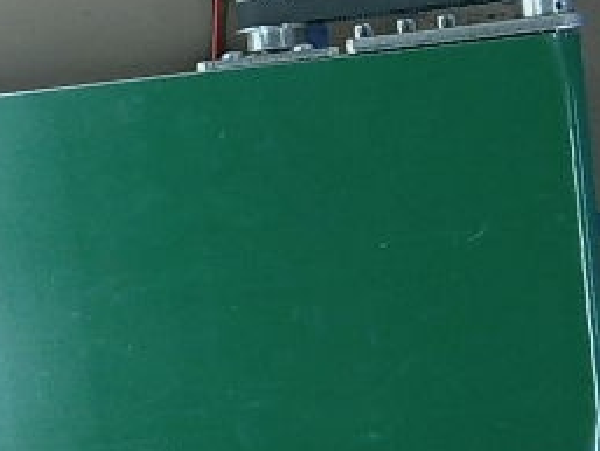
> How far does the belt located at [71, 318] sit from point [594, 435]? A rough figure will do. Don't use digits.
Nineteen centimetres
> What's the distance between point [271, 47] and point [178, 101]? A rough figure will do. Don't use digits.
Five centimetres
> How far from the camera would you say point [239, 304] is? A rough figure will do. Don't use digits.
Thirty-eight centimetres
